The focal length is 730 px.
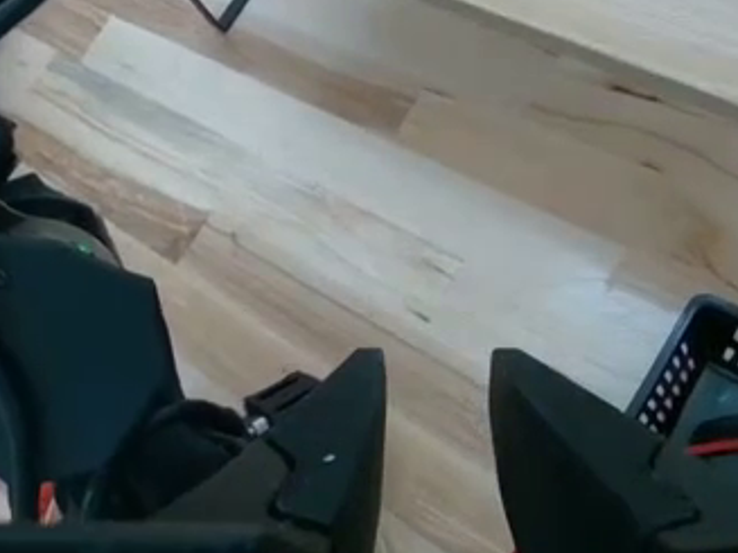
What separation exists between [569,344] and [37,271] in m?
0.261

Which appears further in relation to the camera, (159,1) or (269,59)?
(159,1)

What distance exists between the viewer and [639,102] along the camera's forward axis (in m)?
0.388

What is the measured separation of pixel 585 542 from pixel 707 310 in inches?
10.08

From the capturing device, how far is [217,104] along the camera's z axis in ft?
1.605

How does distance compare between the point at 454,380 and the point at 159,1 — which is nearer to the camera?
the point at 454,380

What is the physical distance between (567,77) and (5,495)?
419 millimetres

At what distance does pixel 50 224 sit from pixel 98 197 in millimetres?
291

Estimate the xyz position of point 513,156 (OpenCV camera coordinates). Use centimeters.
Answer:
(8.0, -6.7, 40.4)

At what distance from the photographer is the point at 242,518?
0.199 ft

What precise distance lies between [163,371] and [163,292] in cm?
27.3

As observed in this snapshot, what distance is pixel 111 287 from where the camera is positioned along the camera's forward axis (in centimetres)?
18.8

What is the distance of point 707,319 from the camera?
0.303 meters

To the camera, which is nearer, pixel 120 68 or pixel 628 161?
pixel 628 161

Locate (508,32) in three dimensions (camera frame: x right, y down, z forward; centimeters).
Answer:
(5.2, -9.0, 26.8)

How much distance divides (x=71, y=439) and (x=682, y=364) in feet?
0.804

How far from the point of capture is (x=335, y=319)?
41.4cm

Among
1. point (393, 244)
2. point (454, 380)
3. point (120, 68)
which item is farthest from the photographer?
point (120, 68)

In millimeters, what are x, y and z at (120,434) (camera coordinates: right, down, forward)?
(-66, 42, 196)

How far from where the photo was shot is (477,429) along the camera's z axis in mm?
370

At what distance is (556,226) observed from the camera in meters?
0.385

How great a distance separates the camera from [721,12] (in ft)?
0.762

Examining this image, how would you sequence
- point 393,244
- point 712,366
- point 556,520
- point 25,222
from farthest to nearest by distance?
point 393,244 → point 712,366 → point 25,222 → point 556,520
